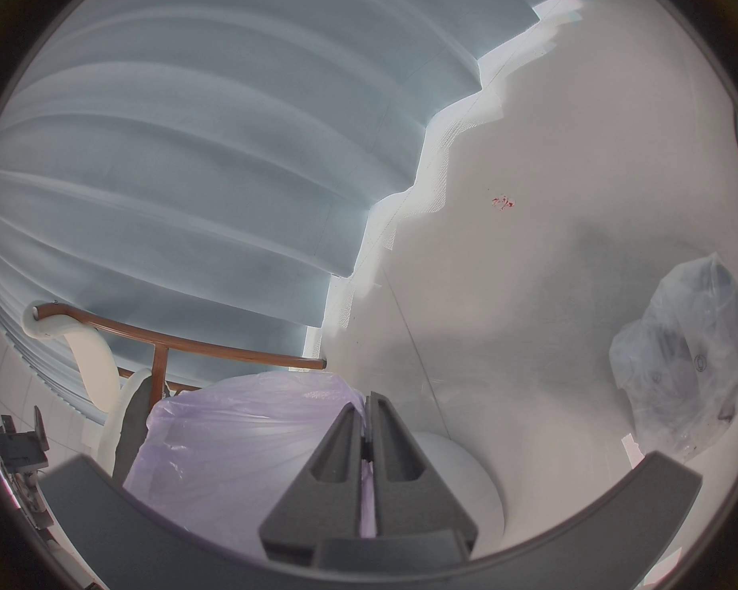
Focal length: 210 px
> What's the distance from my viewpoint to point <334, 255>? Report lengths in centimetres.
~40 centimeters
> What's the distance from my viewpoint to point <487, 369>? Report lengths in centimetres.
~18 centimeters
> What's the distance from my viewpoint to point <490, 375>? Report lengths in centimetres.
~18 centimeters
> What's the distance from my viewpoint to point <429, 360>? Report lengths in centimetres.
~25 centimeters
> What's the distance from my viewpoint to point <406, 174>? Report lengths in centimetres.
~31 centimeters
